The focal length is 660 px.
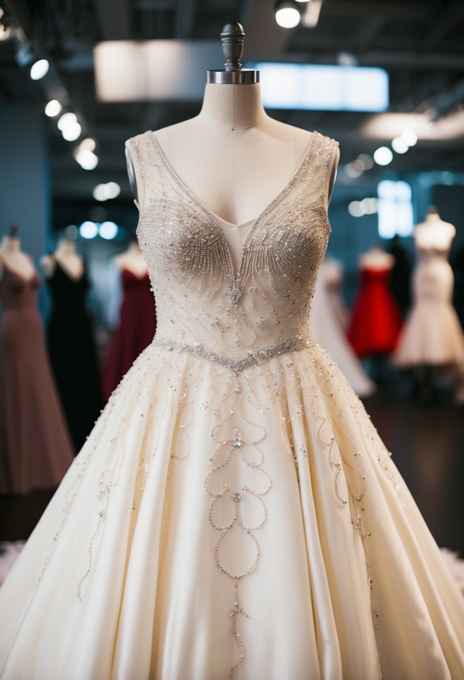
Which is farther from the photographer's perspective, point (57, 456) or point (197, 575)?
point (57, 456)

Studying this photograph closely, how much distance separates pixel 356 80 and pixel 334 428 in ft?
16.1

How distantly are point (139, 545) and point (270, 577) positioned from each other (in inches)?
10.9

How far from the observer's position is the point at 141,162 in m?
1.69

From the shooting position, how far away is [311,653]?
1283 mm

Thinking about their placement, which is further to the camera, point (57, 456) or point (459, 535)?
point (57, 456)

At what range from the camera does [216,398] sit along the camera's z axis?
151 centimetres

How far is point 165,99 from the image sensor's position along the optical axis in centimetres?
481

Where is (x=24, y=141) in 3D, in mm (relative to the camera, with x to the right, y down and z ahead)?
(-2098, -2011, 6664)

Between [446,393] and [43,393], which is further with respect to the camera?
[446,393]

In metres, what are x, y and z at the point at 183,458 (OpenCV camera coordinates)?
(-0.11, 0.26, 1.47)

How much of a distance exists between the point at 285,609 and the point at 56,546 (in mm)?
570

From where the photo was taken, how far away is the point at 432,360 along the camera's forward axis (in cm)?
629

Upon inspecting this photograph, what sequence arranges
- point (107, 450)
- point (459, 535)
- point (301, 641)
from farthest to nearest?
point (459, 535), point (107, 450), point (301, 641)

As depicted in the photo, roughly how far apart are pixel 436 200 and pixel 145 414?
8.27 m

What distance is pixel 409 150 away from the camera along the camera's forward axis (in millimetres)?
7852

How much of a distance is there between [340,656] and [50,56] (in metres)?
4.50

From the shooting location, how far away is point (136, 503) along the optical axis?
4.82 ft

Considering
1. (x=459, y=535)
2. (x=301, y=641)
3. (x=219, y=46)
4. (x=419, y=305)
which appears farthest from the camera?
(x=419, y=305)

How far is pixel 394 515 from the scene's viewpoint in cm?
161

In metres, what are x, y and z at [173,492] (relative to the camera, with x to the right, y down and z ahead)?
(-0.13, 0.34, 1.45)

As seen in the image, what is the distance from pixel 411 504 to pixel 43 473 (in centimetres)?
260

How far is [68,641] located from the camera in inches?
54.2
